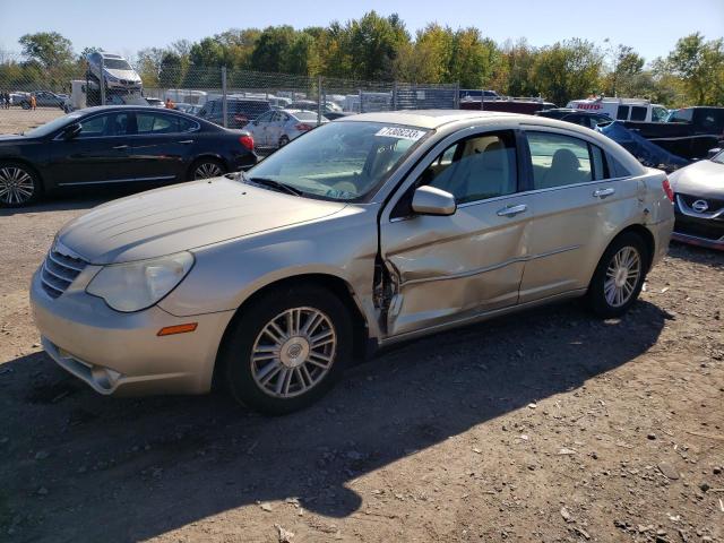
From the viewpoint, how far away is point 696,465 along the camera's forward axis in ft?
10.7

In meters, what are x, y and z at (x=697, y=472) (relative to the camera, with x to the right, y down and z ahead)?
(1.73, 1.03, 3.19)

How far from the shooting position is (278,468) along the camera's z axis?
306 cm

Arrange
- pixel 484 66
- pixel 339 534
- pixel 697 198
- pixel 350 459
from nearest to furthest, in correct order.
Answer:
1. pixel 339 534
2. pixel 350 459
3. pixel 697 198
4. pixel 484 66

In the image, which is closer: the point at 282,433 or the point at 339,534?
the point at 339,534

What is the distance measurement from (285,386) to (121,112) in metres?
7.74

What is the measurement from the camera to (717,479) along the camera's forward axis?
3.15 meters

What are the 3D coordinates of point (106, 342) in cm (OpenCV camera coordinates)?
(-122, 34, 297)

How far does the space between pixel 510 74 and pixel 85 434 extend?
61.4 metres

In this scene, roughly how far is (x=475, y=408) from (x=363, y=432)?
0.74 m

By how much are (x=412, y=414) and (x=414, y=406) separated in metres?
0.09

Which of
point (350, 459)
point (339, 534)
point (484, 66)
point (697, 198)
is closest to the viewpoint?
point (339, 534)

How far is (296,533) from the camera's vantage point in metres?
2.62

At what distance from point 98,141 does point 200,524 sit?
8.15m

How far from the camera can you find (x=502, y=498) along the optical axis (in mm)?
2916

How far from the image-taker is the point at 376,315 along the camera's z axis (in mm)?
3682

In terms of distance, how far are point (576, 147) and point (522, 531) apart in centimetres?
310

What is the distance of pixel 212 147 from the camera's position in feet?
33.9

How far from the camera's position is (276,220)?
3.43m

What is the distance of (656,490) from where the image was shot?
9.93 feet

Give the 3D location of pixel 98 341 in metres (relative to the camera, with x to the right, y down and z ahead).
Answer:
(-1.27, 0.34, 2.99)

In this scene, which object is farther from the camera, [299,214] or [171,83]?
[171,83]

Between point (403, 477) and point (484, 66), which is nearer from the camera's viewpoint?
point (403, 477)
